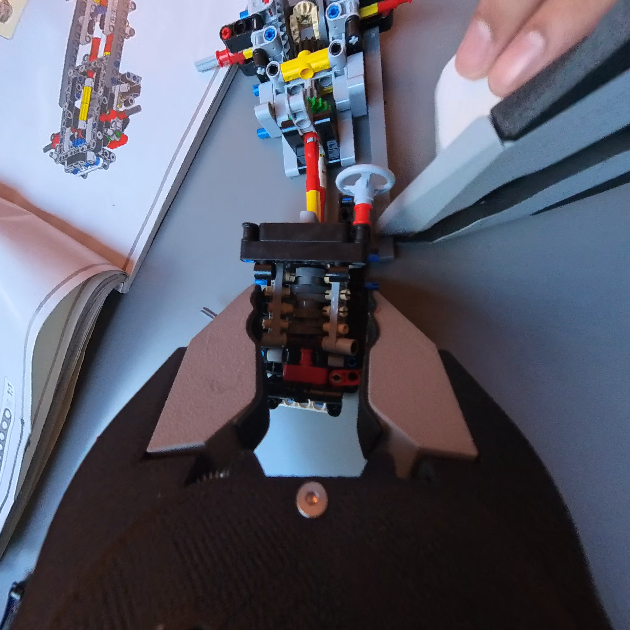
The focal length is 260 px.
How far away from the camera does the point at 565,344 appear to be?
5.60 inches

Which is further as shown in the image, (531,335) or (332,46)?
(531,335)

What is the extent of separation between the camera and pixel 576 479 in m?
0.143

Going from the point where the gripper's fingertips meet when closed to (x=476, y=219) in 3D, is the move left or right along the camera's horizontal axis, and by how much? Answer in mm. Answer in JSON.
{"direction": "right", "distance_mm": 75}

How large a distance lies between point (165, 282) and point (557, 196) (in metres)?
0.212

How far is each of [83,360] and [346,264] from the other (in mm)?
189

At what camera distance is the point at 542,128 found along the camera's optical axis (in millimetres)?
79

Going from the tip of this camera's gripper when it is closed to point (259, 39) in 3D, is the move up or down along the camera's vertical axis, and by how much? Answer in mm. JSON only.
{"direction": "up", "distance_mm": 117}

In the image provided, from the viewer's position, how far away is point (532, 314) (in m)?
0.144

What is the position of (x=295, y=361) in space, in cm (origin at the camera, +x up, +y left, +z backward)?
(-2.3, 1.0, -13.3)

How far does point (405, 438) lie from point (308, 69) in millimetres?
160

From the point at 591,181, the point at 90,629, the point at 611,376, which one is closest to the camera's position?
the point at 90,629

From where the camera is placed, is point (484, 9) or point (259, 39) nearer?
point (484, 9)

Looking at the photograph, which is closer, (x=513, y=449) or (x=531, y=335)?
(x=513, y=449)

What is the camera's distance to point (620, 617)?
14.1 cm

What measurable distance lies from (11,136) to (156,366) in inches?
7.17

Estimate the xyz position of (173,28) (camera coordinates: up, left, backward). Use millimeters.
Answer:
(175, 86, -162)

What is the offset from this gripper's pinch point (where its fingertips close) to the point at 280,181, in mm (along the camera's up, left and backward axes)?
(65, 21, -7)

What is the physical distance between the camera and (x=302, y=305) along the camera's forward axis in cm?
12.7

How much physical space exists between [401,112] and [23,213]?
237 mm

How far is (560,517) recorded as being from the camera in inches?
2.00

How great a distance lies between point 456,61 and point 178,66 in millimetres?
162

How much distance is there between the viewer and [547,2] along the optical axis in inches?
2.95

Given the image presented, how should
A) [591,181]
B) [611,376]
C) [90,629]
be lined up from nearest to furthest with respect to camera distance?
[90,629], [591,181], [611,376]

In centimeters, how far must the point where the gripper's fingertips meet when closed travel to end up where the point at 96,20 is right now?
22.1

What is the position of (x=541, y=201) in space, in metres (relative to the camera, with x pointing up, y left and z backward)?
(0.050, -0.101, -0.118)

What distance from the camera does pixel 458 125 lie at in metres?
0.102
